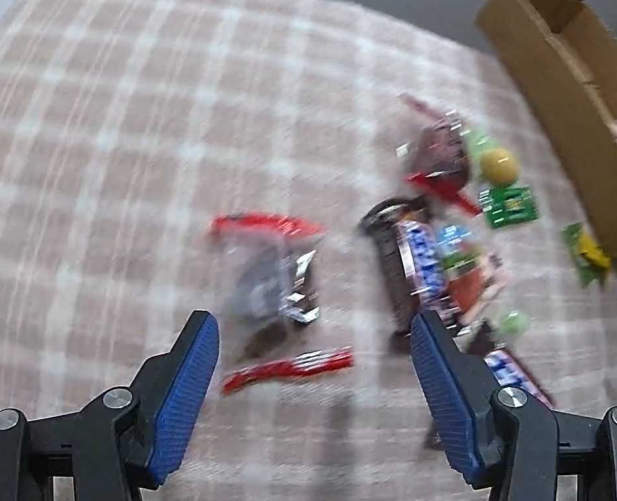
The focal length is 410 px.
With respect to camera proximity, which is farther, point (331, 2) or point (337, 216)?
point (331, 2)

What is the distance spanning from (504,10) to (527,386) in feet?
0.973

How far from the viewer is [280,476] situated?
0.162m

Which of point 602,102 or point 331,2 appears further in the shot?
point 602,102

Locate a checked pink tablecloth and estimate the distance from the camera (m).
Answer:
(73, 145), 0.183 m

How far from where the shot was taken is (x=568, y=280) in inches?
9.73

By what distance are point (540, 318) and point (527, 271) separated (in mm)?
32

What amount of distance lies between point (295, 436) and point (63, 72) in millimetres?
236

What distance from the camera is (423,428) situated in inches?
7.33

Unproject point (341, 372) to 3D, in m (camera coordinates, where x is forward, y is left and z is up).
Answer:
(0.186, -0.015, -0.058)

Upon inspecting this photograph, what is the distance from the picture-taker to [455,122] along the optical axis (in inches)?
8.58

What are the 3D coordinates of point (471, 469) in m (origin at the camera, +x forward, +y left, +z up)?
(0.065, -0.031, -0.043)

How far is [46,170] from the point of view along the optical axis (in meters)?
0.175

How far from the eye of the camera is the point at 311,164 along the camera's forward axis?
0.218 meters

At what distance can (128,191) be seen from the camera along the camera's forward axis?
0.608 feet

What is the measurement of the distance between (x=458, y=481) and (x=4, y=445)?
20.5 centimetres

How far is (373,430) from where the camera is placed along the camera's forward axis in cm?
18.0

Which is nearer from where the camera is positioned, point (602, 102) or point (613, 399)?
point (613, 399)
